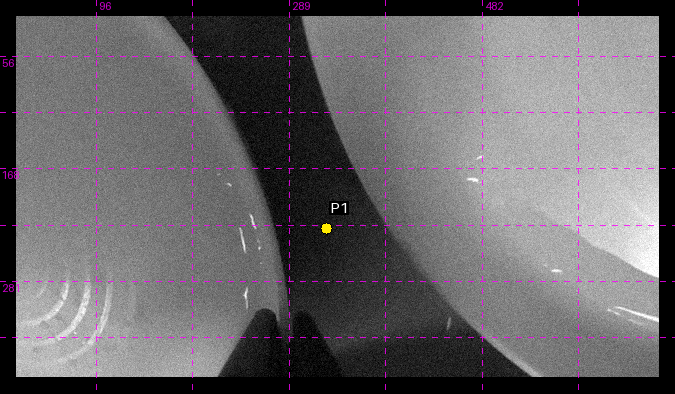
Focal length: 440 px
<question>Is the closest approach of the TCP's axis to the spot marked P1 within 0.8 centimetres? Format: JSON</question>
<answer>{"answer": false}</answer>
